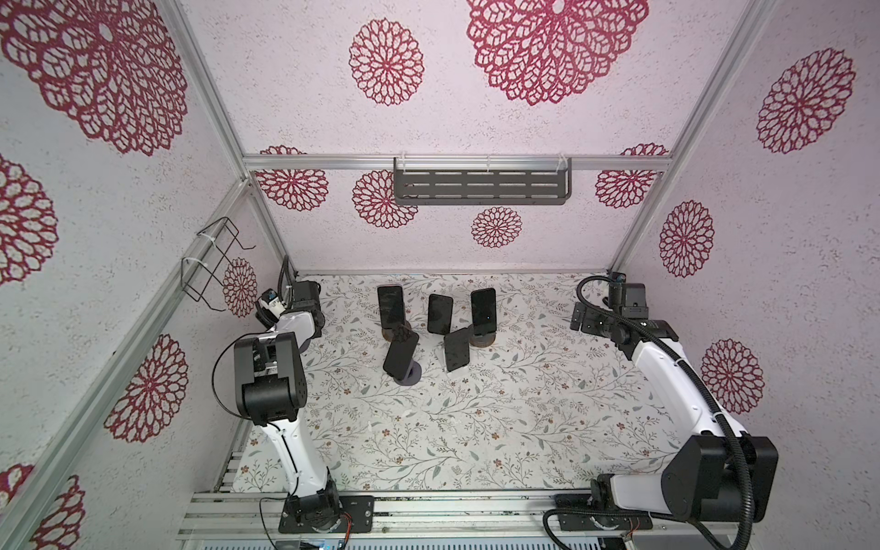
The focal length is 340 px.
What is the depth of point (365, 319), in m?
1.106
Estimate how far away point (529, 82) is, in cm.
81.4
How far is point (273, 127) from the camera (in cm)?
89.0
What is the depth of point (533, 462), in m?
0.831
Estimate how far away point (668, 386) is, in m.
0.507
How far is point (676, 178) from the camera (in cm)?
96.6
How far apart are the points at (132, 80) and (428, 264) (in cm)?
86.4
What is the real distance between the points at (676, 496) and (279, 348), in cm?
61.4
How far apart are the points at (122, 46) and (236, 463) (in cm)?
88.3
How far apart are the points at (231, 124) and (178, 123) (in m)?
0.157
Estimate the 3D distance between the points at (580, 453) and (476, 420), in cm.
26.4
